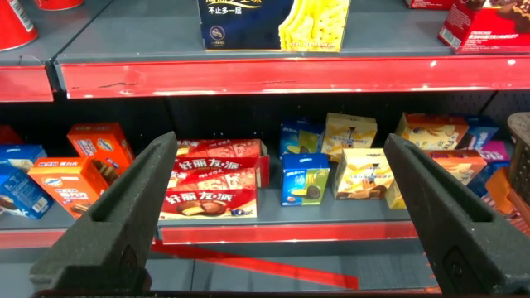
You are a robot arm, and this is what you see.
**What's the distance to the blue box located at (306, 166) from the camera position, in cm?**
It's 57.0 cm away.

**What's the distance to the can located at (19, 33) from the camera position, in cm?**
It's 33.3 cm away.

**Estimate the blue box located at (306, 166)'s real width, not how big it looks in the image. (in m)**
Close to 0.099 m.

